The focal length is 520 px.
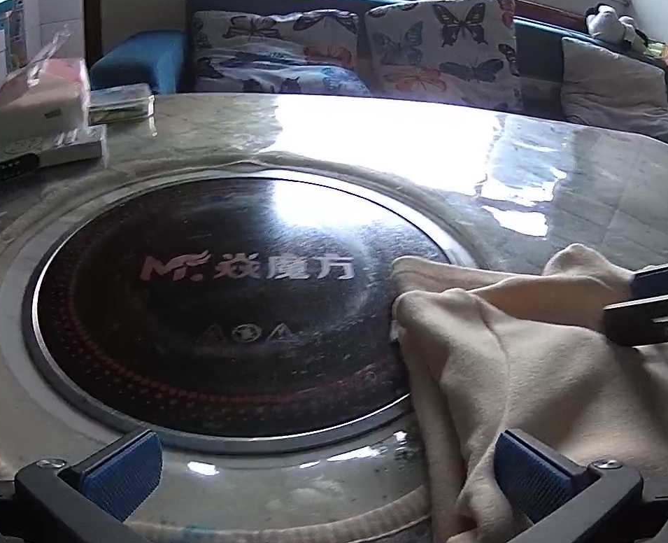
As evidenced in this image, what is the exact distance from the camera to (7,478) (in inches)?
5.73

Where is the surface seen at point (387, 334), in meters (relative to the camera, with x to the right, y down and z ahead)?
(0.025, 0.029, 0.237)

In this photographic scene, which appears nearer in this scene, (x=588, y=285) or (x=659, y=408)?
(x=659, y=408)

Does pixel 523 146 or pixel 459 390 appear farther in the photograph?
pixel 523 146

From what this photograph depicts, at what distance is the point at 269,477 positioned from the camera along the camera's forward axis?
0.17 metres

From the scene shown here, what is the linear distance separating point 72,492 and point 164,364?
13.3cm

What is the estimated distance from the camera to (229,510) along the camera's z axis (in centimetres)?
15.3

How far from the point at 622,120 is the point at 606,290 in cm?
210.5

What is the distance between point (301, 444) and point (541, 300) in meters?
0.13

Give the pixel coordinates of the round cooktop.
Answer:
(215, 299)

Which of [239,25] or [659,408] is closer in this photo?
[659,408]

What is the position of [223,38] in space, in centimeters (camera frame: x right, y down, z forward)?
(-38.6, -82.8, 168.6)

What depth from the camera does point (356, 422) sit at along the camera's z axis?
192 millimetres

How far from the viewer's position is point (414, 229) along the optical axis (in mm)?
323

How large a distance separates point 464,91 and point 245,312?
1839 millimetres

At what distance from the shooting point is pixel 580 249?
25.4 cm

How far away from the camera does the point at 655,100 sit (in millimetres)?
1964

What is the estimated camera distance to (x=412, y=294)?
228 millimetres
